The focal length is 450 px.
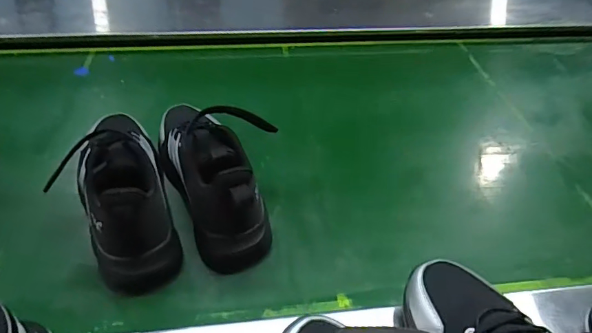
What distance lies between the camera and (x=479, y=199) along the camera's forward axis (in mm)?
557

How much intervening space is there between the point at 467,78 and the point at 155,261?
1.928 ft

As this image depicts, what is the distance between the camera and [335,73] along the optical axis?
0.758m

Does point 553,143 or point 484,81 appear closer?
point 553,143

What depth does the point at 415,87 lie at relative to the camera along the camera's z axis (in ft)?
2.448

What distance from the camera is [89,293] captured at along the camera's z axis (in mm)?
435

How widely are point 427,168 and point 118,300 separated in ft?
1.340

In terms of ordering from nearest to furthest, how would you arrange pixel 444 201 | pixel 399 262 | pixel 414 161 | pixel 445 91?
pixel 399 262 → pixel 444 201 → pixel 414 161 → pixel 445 91

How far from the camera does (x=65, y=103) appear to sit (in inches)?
25.85

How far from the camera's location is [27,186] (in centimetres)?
53.5

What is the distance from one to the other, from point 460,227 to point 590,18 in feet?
2.207

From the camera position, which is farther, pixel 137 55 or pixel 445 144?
pixel 137 55

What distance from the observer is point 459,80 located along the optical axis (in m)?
0.757

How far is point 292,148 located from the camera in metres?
0.600

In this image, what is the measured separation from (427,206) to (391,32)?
44.8cm

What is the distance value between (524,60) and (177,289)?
2.296 ft

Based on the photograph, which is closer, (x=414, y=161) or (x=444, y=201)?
(x=444, y=201)

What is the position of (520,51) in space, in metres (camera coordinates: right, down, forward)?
(0.407, -0.209, 0.814)

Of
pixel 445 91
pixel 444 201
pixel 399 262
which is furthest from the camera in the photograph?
pixel 445 91

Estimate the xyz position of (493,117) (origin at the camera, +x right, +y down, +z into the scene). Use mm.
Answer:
(306, -76, 694)

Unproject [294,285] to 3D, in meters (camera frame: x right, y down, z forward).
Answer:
(-0.002, 0.119, 0.449)

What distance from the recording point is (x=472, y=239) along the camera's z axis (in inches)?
20.09

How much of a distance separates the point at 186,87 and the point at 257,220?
0.328 meters
